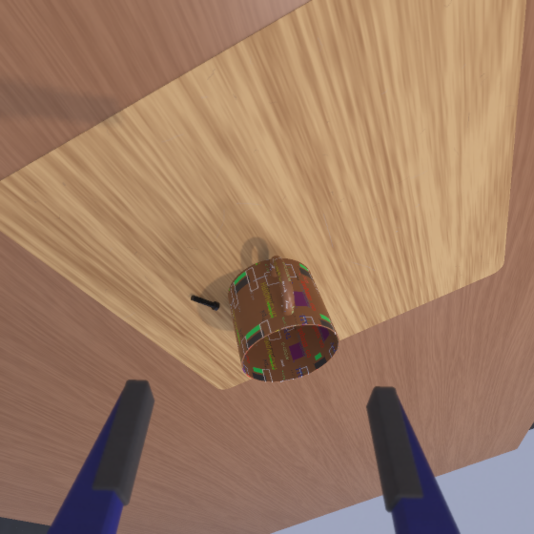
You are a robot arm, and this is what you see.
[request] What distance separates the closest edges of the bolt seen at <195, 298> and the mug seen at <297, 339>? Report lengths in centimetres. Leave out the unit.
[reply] 1.0
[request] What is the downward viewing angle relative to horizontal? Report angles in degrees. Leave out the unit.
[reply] 43
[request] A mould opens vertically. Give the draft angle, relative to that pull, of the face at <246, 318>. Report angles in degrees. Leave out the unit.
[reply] 0
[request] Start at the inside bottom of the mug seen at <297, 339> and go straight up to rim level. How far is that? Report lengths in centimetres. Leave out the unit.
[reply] 8.0
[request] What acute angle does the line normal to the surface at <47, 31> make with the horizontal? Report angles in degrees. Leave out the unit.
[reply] 90
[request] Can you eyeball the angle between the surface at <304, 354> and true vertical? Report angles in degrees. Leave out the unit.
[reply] 0
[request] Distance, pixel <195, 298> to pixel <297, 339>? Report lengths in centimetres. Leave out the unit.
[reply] 11.7
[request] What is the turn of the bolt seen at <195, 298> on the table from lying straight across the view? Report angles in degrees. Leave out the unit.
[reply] 42
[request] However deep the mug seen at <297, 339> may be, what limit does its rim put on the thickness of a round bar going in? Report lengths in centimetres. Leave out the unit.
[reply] 9.1
